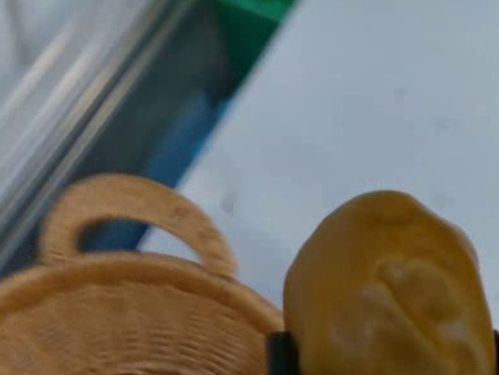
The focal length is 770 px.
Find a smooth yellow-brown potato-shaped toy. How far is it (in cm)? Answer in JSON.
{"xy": [386, 306], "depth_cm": 14.9}
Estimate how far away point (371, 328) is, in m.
0.149
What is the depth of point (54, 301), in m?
0.451
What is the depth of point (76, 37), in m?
0.673
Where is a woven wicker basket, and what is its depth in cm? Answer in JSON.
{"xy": [84, 342], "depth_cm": 46.9}
